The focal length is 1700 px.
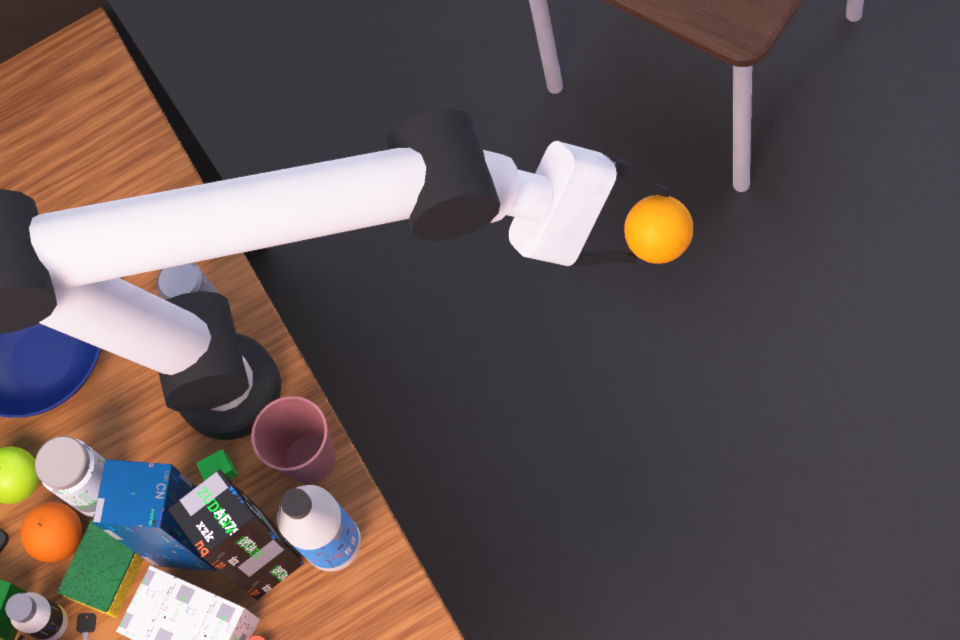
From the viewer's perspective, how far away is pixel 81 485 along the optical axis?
186.1 cm

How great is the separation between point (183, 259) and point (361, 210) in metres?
0.18

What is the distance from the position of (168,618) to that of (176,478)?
174 millimetres

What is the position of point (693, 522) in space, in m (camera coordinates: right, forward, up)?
(0.339, 2.698, -0.322)

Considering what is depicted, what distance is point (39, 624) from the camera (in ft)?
6.10

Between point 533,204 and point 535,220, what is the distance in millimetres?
29

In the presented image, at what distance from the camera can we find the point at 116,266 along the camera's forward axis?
1586 millimetres

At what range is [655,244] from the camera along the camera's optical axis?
187.8 centimetres

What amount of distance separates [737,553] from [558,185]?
1.06 metres

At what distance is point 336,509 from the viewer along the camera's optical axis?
1796 millimetres

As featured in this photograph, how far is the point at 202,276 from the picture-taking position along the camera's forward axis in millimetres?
1912

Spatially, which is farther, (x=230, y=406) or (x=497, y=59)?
(x=497, y=59)

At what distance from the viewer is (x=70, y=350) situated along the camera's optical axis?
6.689 feet

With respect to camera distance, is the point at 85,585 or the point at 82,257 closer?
the point at 82,257

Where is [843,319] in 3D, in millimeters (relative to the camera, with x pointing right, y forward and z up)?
(596, 2784, 1)

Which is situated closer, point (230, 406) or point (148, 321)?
point (148, 321)

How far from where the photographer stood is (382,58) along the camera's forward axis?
3.08 metres
